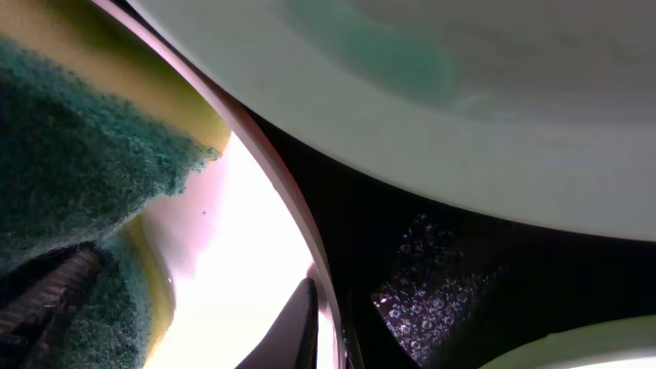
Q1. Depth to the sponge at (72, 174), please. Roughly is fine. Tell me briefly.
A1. Depth: 3 inches.

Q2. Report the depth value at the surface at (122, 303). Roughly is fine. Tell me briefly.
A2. 4 inches or so.

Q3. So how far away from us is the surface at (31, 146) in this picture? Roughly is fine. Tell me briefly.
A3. It's about 3 inches away.

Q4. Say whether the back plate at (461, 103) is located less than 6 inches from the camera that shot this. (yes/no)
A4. yes

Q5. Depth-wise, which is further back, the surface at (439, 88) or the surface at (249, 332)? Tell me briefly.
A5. The surface at (249, 332), it's more distant.

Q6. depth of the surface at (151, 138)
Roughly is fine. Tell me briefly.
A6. 3 inches or so.

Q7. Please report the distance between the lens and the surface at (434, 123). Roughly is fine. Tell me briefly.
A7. The surface at (434, 123) sits about 3 inches away.

